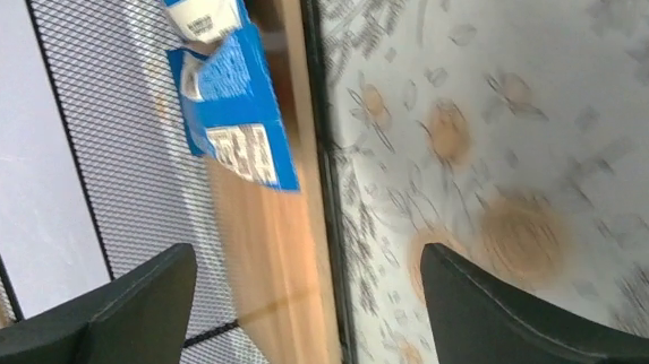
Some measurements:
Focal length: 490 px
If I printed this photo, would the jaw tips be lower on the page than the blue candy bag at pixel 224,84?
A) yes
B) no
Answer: A)
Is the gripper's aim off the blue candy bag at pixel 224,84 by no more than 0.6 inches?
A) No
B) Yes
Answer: A)
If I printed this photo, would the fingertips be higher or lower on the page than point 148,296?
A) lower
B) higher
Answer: B)
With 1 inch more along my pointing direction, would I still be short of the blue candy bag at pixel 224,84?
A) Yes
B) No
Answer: A)
